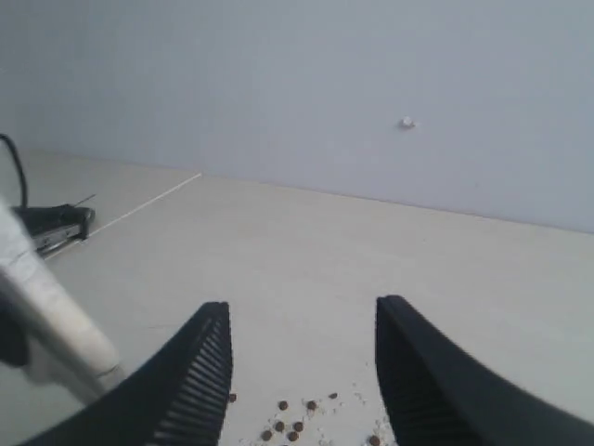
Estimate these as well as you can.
Prompt: Quick one: depth of the spot at (372, 270)? In millimeters, please. No need to be exact. Leave out the unit.
Response: 549

Prompt: what is distance of the spot at (45, 165) to the camera
In millimeters, please. No need to be exact. Leave out the unit.
Response: 1382

Prompt: Guess how far the spot at (187, 406) is from the lens. In millimeters, please. No need to be exact. Leave out the unit.
Response: 80

Prompt: distance from camera to the spot at (357, 32)? In millimeters, please. No need to be exact. Leave out the unit.
Response: 585

Prompt: How far would I have to move to get from the spot at (357, 32) to the spot at (372, 270) in a straight line? In millimeters, please. No need to be exact. Leave out the unit.
Response: 300

